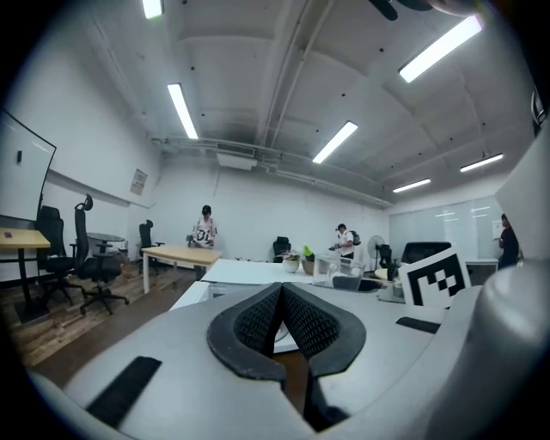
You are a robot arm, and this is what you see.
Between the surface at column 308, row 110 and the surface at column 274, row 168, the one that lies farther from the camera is the surface at column 274, row 168.
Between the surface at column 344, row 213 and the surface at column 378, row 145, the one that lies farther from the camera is the surface at column 344, row 213.
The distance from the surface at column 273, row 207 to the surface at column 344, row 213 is 2.41 m.
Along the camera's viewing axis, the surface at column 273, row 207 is 3.62 m out.
